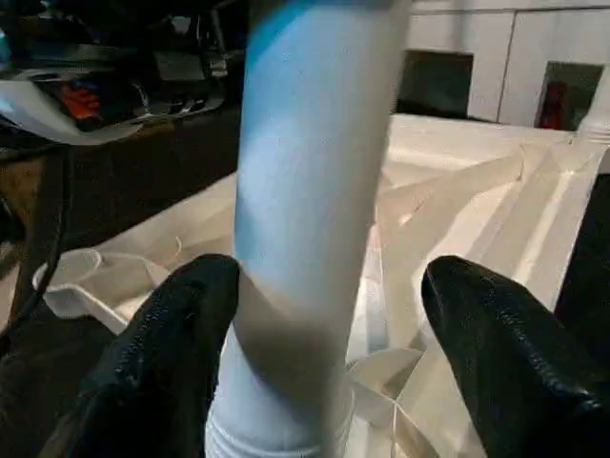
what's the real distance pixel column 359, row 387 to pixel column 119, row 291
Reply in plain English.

Estimated: 22.5 cm.

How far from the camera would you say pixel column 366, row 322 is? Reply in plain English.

It's roughly 24.6 cm from the lens.

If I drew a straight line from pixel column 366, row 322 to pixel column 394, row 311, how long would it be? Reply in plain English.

I'd say 2.1 cm.

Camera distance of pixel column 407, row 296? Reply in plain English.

26.3 cm or so.

